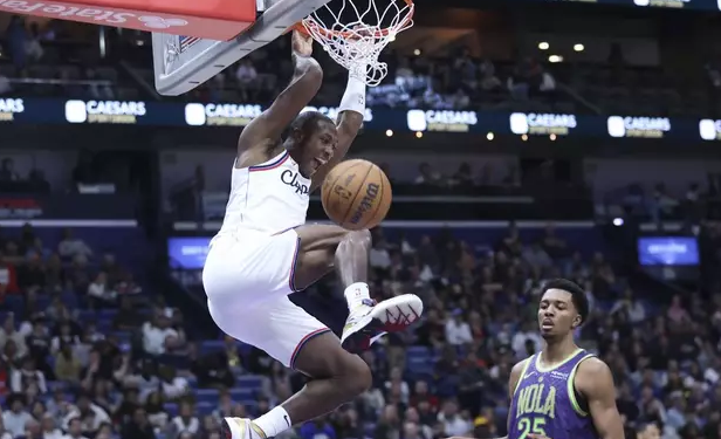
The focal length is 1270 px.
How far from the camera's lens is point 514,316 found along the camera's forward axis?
18.3 meters

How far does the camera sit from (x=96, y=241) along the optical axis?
19.7 m

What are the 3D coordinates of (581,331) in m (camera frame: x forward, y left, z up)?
(18.74, -3.25, -1.65)

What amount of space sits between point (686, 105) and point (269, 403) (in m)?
9.55

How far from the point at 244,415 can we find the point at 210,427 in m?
0.39

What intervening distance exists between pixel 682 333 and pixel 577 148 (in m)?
5.56

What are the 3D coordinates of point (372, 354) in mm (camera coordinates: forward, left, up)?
(16581, -160, -1753)

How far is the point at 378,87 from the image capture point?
18.8 meters

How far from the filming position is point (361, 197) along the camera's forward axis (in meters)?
6.21

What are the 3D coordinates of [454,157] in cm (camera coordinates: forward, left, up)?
(2391, -177, 117)

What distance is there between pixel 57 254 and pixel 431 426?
6.20m

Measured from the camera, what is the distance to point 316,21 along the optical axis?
24.5 feet

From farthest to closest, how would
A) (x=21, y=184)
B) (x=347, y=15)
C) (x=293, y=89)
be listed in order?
(x=21, y=184) > (x=347, y=15) > (x=293, y=89)

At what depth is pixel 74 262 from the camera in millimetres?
17403

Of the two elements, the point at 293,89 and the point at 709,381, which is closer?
the point at 293,89

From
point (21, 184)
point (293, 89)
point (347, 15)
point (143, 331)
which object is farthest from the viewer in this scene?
point (21, 184)

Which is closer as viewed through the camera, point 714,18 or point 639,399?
point 639,399

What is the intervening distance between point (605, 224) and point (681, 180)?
288cm

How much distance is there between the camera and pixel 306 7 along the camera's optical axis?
5928mm

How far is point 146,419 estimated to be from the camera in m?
13.7

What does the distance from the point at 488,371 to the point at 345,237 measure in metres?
10.6

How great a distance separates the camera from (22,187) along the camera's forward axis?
19338mm

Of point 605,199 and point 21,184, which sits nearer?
point 21,184
